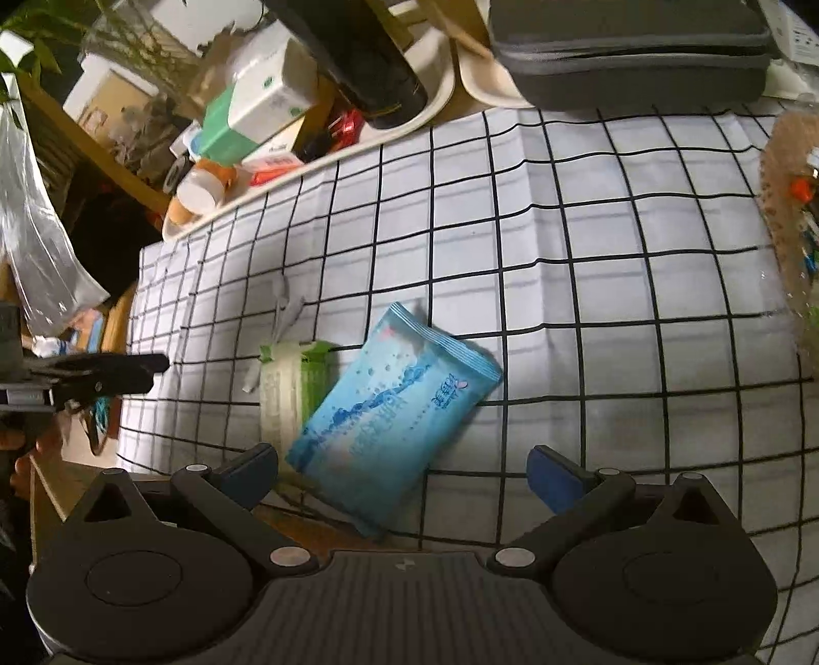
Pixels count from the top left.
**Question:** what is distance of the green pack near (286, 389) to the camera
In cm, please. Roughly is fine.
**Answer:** 25 cm, roughly.

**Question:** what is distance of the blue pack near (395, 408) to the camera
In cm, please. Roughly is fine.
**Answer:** 21 cm, roughly.

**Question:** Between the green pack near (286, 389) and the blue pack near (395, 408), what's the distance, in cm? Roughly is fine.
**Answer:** Approximately 9 cm.

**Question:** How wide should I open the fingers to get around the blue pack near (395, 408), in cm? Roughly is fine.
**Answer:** Around 7 cm across.

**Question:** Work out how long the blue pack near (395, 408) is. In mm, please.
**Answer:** Approximately 126 mm.

